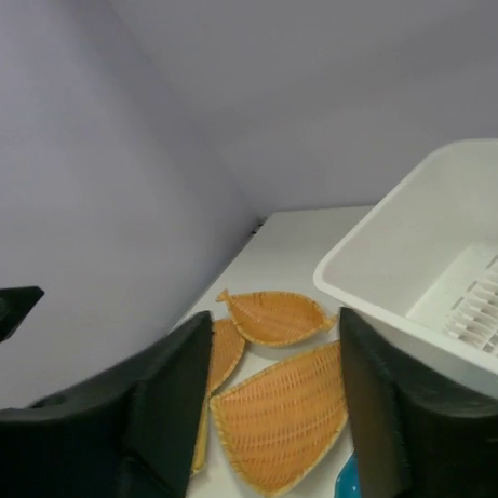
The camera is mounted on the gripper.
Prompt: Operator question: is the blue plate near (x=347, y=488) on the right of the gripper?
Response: yes

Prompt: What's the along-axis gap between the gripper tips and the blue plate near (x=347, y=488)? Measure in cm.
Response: 2.0 centimetres

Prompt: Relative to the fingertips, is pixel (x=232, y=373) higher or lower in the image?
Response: lower

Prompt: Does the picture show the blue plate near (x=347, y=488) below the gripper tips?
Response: yes

